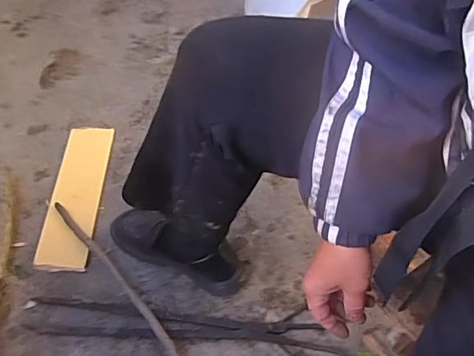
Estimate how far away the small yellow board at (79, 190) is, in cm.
86.3
